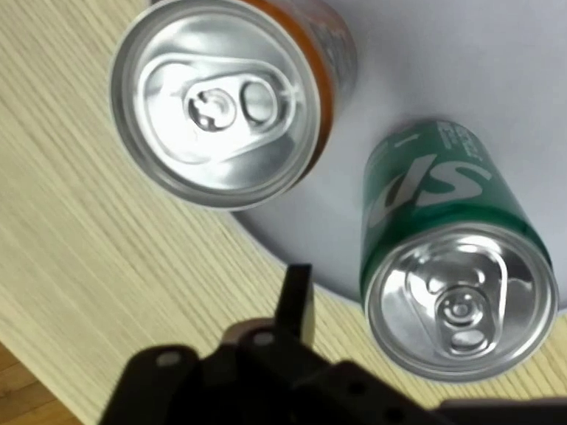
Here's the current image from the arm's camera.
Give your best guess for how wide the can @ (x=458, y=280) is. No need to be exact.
Approximately 5 cm.
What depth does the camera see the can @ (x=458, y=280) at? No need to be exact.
About 15 cm from the camera.
